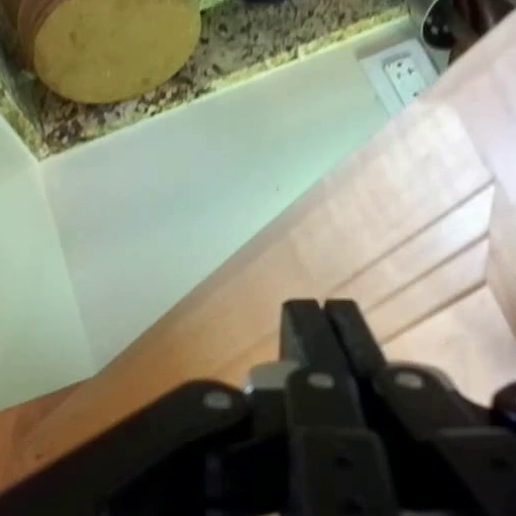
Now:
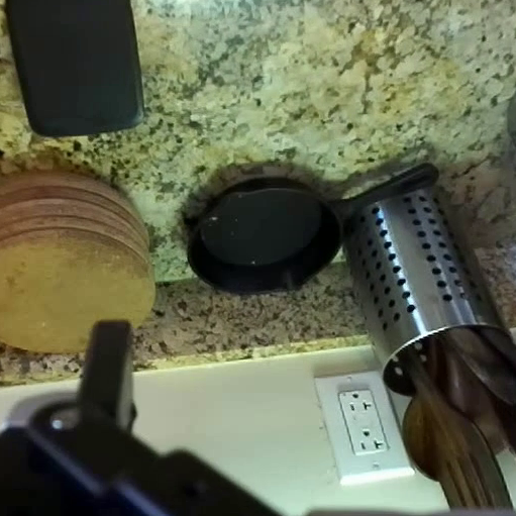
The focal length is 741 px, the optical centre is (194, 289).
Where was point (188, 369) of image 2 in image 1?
[243, 83]
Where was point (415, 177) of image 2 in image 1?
out of view
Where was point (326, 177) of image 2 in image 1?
out of view
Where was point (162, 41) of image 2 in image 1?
out of view
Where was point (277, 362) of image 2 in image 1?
[321, 55]
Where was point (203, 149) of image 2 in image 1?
out of view
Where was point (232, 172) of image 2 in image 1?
out of view
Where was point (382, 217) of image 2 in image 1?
out of view
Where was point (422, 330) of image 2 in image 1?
out of view
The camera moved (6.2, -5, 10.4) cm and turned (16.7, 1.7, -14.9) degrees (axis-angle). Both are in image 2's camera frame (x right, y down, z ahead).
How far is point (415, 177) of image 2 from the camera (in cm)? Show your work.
In image 1: out of view, so can't triangulate
Depth ≈ 70.4 cm
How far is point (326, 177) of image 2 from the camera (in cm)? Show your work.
In image 1: out of view, so can't triangulate
Depth ≈ 71.1 cm
